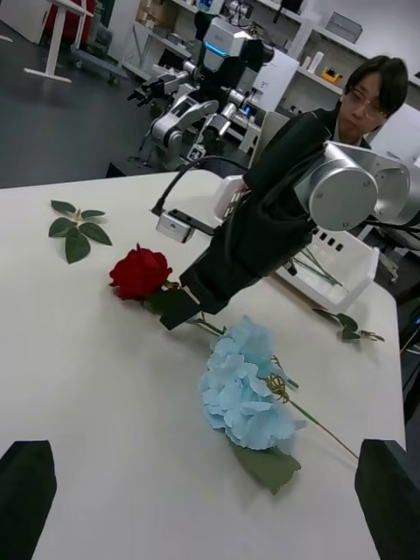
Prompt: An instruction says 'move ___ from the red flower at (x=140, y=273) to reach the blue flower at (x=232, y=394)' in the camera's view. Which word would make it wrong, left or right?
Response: left

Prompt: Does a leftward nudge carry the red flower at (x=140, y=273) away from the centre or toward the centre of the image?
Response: away from the centre

